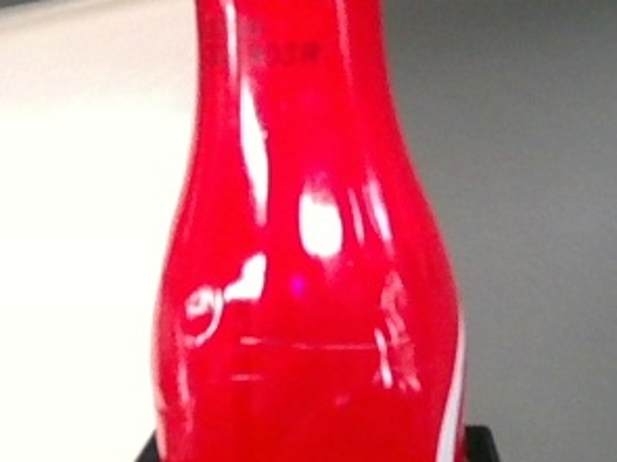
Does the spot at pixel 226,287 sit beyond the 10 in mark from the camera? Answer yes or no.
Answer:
No
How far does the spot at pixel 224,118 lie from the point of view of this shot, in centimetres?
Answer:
Depth: 10.4 cm.
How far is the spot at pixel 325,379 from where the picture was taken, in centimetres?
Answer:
About 10.2 cm.
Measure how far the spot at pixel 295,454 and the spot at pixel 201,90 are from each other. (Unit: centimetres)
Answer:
It comes to 4.9 cm.
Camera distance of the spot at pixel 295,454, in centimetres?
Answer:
Roughly 10.6 cm.
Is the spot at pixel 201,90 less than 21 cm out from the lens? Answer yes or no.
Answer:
Yes
